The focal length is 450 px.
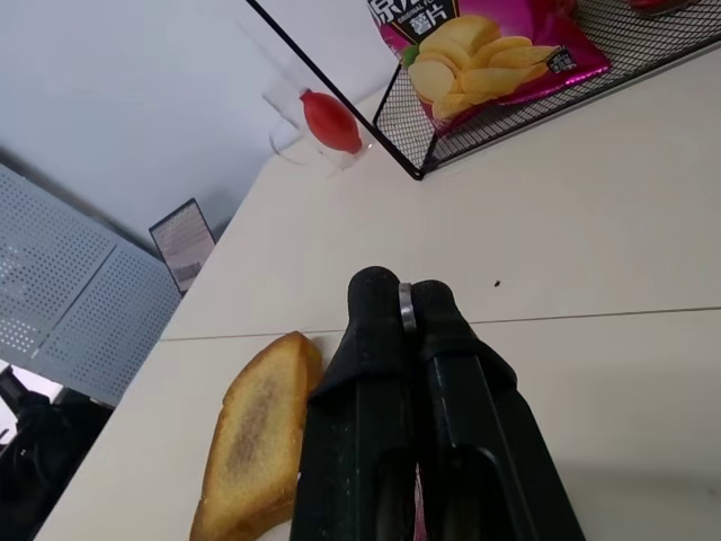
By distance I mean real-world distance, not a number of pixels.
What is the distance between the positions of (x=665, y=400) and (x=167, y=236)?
115.5 cm

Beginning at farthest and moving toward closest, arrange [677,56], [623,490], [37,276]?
[37,276], [677,56], [623,490]

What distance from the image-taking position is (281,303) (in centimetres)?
44.1

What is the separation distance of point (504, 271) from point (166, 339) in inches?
21.47

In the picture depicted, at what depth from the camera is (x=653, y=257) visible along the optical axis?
7.69 inches

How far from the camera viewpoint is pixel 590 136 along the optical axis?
269 millimetres

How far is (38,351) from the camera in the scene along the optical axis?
4.161ft

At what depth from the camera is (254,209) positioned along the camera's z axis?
72.7cm

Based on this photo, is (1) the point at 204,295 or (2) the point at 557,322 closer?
(2) the point at 557,322

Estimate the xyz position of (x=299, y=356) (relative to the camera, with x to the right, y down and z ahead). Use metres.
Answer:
(-0.040, 0.062, 0.319)

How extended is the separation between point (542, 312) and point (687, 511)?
99 millimetres

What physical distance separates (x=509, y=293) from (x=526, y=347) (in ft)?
0.122

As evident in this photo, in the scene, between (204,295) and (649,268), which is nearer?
(649,268)

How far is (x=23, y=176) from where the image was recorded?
1305 mm

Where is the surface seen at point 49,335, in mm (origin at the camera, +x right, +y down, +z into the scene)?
(-898, 192, 1287)

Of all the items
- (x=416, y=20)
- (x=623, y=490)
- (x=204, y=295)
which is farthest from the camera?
(x=204, y=295)

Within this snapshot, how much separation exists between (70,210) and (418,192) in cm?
135.2

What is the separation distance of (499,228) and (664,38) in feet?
0.498

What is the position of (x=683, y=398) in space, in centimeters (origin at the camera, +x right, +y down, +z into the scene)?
(11.8, 4.6, 15.7)

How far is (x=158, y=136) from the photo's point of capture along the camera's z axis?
936mm

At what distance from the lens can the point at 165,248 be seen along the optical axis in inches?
46.43

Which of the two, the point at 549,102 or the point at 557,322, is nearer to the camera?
the point at 557,322

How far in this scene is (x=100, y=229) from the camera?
1400 mm
